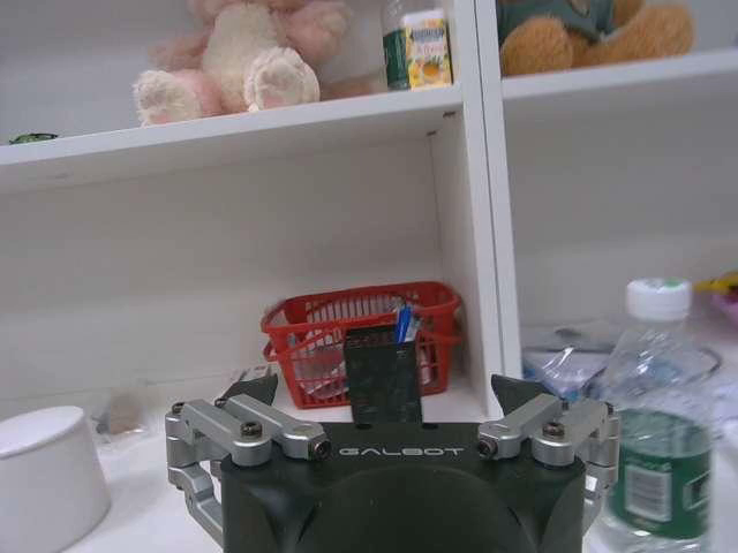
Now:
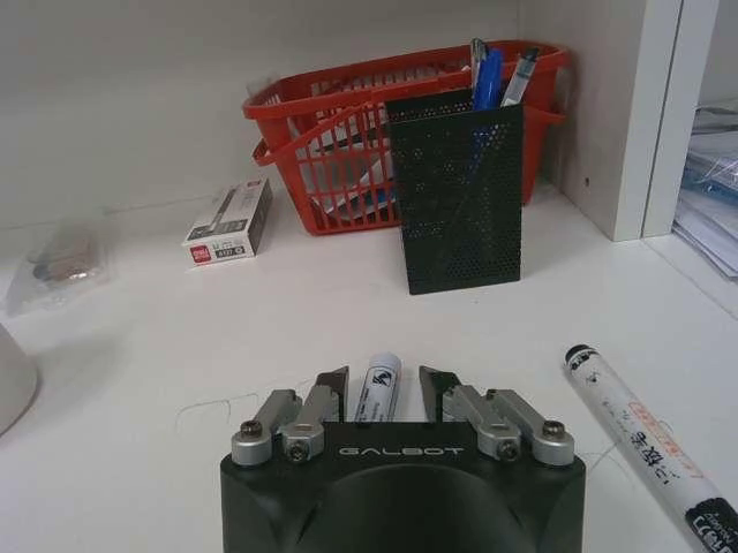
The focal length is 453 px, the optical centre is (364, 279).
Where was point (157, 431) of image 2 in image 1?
[191, 530]
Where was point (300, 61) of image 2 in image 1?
[300, 288]
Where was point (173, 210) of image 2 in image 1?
[197, 384]
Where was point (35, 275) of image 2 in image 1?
[98, 430]
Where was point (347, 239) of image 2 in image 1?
[322, 412]
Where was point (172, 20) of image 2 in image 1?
[219, 260]
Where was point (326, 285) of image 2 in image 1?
hidden
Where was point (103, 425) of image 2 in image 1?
[155, 527]
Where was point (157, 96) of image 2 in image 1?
[200, 305]
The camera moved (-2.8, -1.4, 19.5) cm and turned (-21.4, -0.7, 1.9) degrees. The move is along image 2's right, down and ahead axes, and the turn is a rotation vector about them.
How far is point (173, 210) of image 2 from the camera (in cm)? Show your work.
Match in image 1: (197, 384)
Lens distortion: small
With the camera's turn undone = (197, 384) rotated by (21.4, 0.7, -1.9) degrees = (207, 218)
Disparity in x = 207 − 173 = 34 px
Pixels from centre = 207 − 364 = -157 px
Depth = (focal length × move right − pixels from centre × move ahead) ÷ disparity = (453 × (-2.8) − (-157) × 19.5) ÷ 34 = (-1268.4 − (-3061.5)) ÷ 34 = 1793.1 ÷ 34 = 52.7 cm
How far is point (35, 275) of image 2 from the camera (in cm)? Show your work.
Match in image 1: (98, 430)
Lens distortion: small
With the camera's turn undone = (98, 430) rotated by (21.4, 0.7, -1.9) degrees = (121, 263)
Disparity in x = 121 − 35 = 86 px
Pixels from centre = 121 − 364 = -243 px
Depth = (focal length × move right − pixels from centre × move ahead) ÷ disparity = (453 × (-2.8) − (-243) × 19.5) ÷ 86 = (-1268.4 − (-4738.5)) ÷ 86 = 3470.1 ÷ 86 = 40.4 cm
